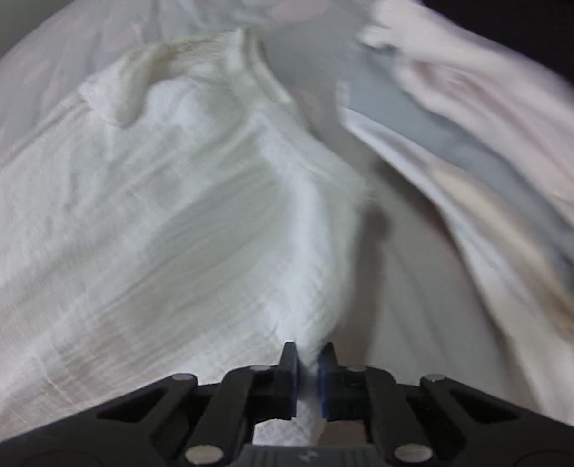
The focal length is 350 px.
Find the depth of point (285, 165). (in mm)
232 mm

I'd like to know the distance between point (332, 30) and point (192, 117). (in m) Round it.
0.17 m

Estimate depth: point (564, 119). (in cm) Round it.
7 cm

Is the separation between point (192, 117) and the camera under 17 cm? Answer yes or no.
no

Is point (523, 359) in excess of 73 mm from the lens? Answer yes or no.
yes

